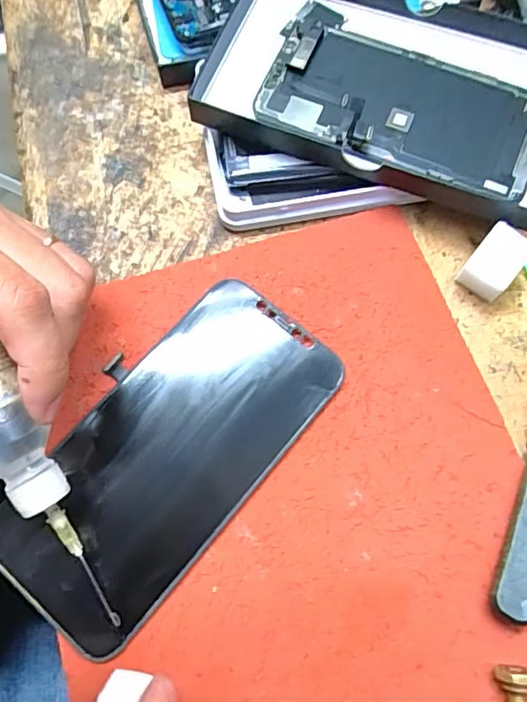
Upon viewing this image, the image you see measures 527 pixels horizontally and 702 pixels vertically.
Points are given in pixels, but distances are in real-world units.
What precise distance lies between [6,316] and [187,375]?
0.286 ft

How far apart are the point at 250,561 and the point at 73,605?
0.235 ft

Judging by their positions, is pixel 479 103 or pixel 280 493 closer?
pixel 280 493

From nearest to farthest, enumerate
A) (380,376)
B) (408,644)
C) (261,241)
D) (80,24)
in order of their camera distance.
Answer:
(408,644), (380,376), (261,241), (80,24)

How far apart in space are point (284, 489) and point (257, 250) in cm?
11.6

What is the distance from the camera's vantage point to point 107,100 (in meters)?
0.29

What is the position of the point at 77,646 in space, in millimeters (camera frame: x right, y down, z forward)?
(-72, 114, 201)

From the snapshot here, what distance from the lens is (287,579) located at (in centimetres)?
21.2

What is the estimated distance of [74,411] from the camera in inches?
9.17

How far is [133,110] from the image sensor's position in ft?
0.97

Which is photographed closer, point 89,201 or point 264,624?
point 264,624

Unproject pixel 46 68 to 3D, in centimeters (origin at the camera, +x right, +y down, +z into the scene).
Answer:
(-12.4, -16.0, 30.0)

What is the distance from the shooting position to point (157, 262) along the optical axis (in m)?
0.27

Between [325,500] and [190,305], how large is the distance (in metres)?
0.11

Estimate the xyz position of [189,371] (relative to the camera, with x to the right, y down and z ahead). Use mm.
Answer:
(-34, 10, 238)

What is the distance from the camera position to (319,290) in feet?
0.83

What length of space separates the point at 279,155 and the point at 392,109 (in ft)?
0.19

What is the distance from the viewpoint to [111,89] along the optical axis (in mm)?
297

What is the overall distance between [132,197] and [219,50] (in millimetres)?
88

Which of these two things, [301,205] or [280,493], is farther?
[301,205]

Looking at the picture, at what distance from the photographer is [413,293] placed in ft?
0.83

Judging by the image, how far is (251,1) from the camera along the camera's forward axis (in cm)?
28.9

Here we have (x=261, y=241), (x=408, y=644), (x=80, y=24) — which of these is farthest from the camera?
(x=80, y=24)
